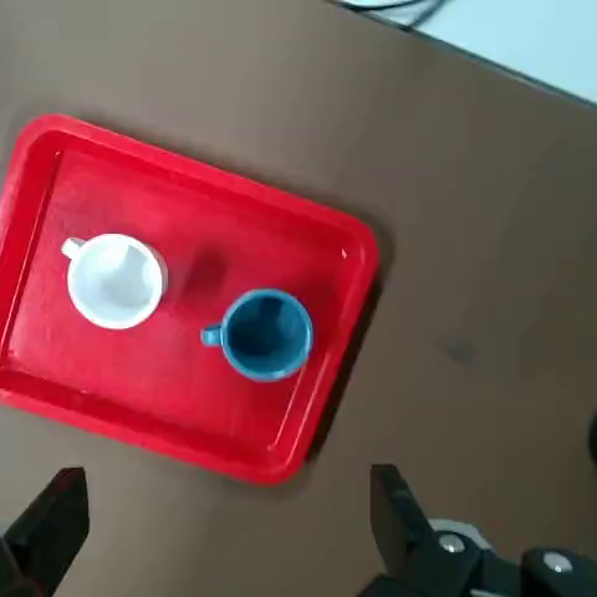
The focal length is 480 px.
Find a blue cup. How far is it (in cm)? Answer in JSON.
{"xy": [264, 332], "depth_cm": 46.4}
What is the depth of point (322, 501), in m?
0.493
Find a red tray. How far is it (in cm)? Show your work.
Position in the image: (146, 386)
Opposite edges: (115, 438), (209, 166)
Span in pixels = √((209 − 115)² + (438 − 166)²) = 288 px
Real span ≈ 26.4 cm
Depth = focal length × real span ÷ span in pixels = 480 × 26.4 ÷ 288 = 44.0 cm
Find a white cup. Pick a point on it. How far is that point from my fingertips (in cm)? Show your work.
Where the fingertips would meet: pixel (232, 469), depth ≈ 15.6 cm
White cup: pixel (117, 274), depth ≈ 44.3 cm
Forward = object depth − fingertip depth = 44.3 − 15.6 = 28.7 cm
Right of the fingertips ≈ -12.2 cm
Down from the fingertips ≈ -7.9 cm
Straight-line distance = √(forward² + right² + down²) = √(28.7² + (-12.2)² + (-7.9)²) = 32.2 cm
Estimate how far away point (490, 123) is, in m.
0.447
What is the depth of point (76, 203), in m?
0.446
